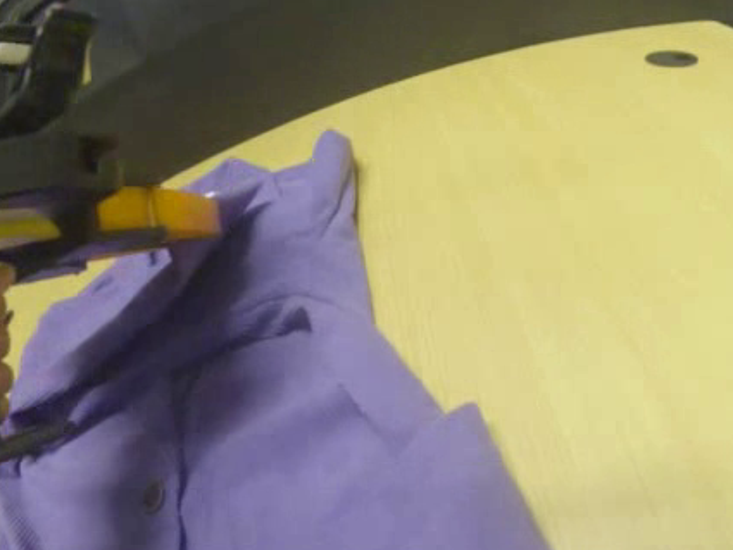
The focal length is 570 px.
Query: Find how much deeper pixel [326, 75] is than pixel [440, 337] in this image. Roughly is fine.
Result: 358mm
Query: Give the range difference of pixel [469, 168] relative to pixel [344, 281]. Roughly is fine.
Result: 79mm
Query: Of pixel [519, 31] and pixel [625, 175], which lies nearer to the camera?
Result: pixel [625, 175]
